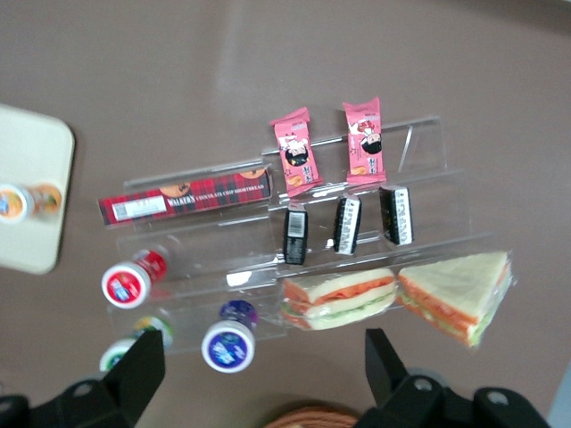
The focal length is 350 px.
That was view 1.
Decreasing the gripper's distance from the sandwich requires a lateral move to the right.
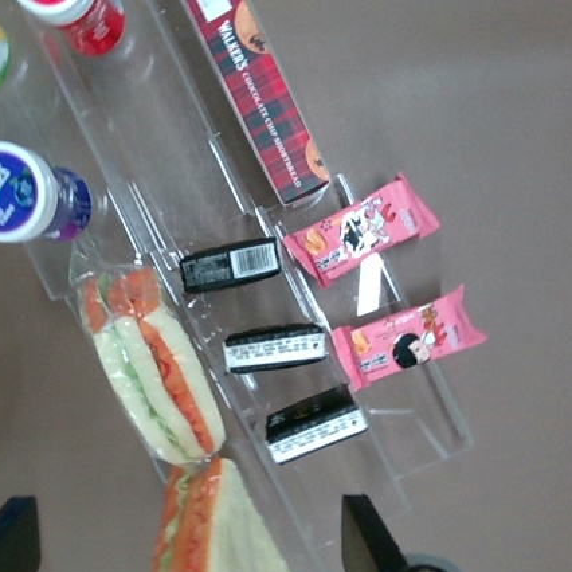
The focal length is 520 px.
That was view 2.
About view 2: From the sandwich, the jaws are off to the right as seen in the photo.
